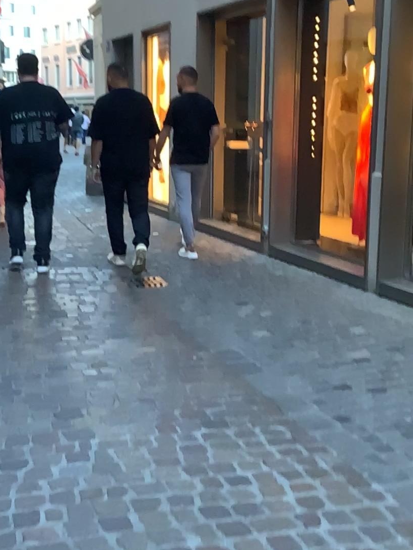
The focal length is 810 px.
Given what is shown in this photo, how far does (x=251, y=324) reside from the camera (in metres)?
4.91

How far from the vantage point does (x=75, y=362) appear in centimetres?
418

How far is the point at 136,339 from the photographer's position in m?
4.60

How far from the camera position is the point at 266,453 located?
10.3 feet

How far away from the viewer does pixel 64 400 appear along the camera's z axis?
3.64 metres

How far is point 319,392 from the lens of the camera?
12.6 feet

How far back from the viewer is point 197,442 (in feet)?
10.6

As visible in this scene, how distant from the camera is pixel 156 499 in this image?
2733 mm

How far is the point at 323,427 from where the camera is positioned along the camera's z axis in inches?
135
